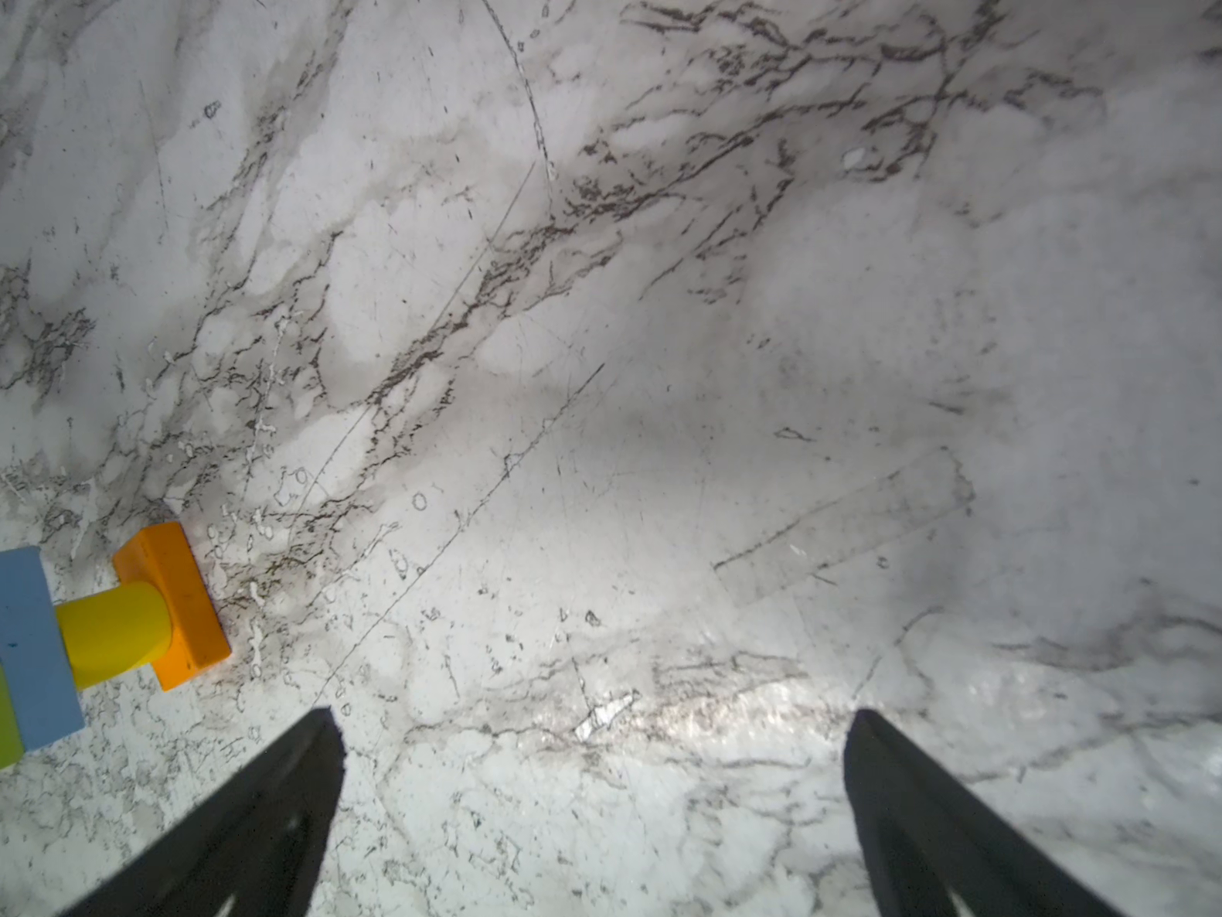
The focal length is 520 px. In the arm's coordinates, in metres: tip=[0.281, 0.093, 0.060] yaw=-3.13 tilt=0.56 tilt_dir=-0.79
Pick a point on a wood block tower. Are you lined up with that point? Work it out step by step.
Wood block tower: at (28, 642)
Spot straight below the gripper: (663, 633)
Offset right in the picture: about -0.195 m
Offset up in the picture: about -0.015 m
Picture right, in the arm's axes = (cos(yaw), sin(yaw)) = (cos(-3.13), sin(-3.13)) = (-1.000, -0.012)
Picture up, in the arm's axes = (-sin(yaw), cos(yaw)) = (0.012, -1.000)
Move = offset right * picture right + offset up * picture up = -0.195 * (-1.000, -0.012) + (-0.015) * (0.012, -1.000) = (0.195, 0.017) m
Goal = tip + move = (0.281, 0.093) + (0.195, 0.017) = (0.476, 0.110) m
Distance to move = sqrt(0.195^2 + 0.017^2) = 0.196 m
Lined up (within 0.02 m)? 0.196 >= 0.02, so no
